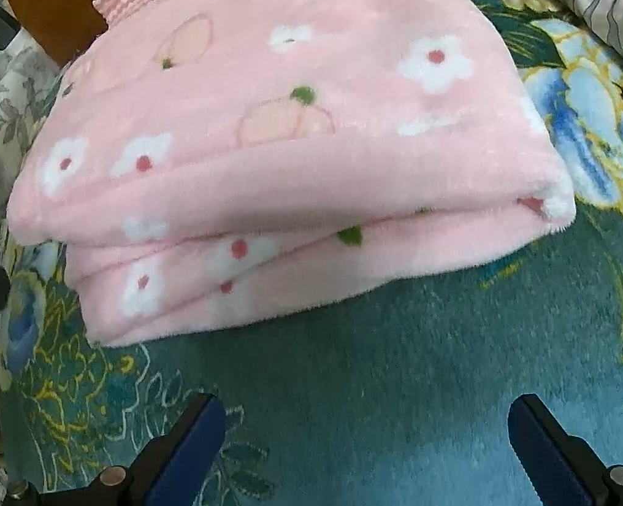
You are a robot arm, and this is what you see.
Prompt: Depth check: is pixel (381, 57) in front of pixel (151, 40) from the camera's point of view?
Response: yes

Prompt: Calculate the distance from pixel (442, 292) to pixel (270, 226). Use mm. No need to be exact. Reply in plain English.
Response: roughly 92 mm

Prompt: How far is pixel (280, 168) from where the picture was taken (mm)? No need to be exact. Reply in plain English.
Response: Its depth is about 159 mm.

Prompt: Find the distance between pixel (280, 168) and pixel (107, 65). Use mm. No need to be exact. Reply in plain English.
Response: About 182 mm, straight-line.

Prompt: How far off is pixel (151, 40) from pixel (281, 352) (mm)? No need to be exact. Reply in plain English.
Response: Just about 228 mm.

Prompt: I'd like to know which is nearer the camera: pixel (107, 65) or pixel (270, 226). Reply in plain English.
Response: pixel (270, 226)

